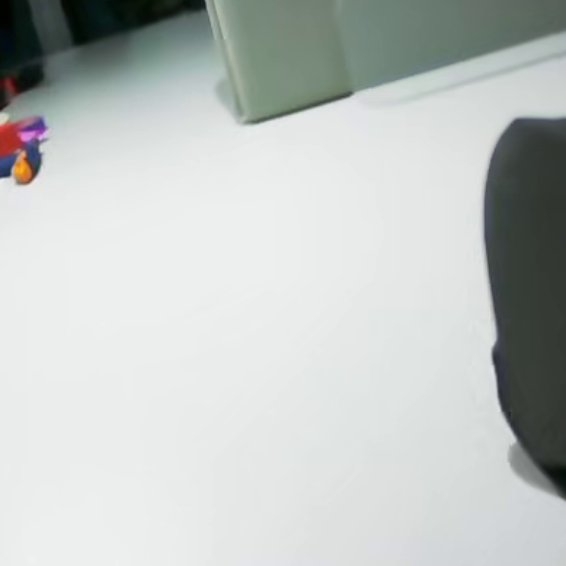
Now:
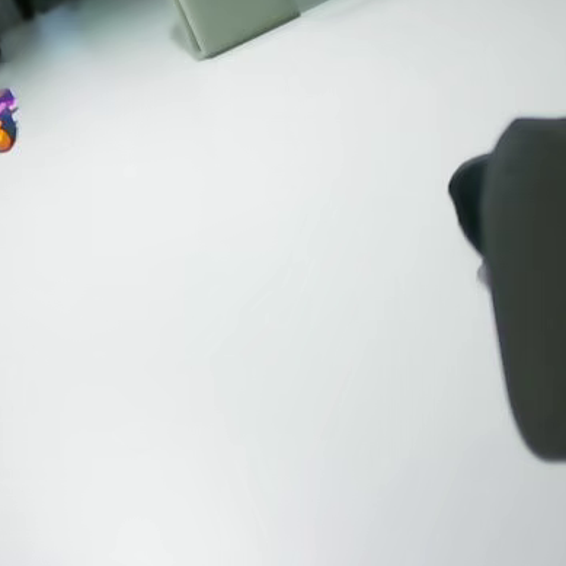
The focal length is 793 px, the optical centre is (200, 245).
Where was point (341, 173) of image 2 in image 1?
[371, 283]
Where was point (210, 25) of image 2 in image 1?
[256, 89]
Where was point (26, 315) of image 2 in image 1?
[5, 375]
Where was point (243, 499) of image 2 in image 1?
out of view
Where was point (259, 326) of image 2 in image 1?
[253, 453]
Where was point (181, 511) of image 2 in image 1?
out of view
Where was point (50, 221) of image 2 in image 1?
[53, 270]
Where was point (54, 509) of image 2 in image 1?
out of view
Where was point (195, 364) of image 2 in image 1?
[174, 484]
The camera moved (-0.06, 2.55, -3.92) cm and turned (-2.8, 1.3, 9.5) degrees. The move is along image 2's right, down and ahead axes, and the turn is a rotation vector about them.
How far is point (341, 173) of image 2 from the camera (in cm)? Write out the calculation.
In image 1: (371, 283)
Lens distortion: small
Without the rotation = (371, 283) rotated by (2.8, -1.3, -9.5) degrees = (353, 217)
Disparity in y = 217 - 173 = 44 px
Pixels from centre = 217 - 245 = -28 px
Depth = (focal length × move down - pixels from centre × move ahead) / disparity = (793 × 2.55 - (-28) × (-3.92)) / 44 = (2022.15 - 109.76) / 44 = 1912.39 / 44 = 43.5 cm
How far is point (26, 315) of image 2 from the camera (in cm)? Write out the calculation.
In image 1: (5, 375)
Lens distortion: small
Without the rotation = (5, 375) rotated by (2.8, -1.3, -9.5) degrees = (8, 368)
Disparity in y = 368 - 315 = 53 px
Pixels from centre = 368 - 245 = 123 px
Depth = (focal length × move down - pixels from centre × move ahead) / disparity = (793 × 2.55 - 123 × (-3.92)) / 53 = (2022.15 - (-482.16)) / 53 = 2504.31 / 53 = 47.3 cm
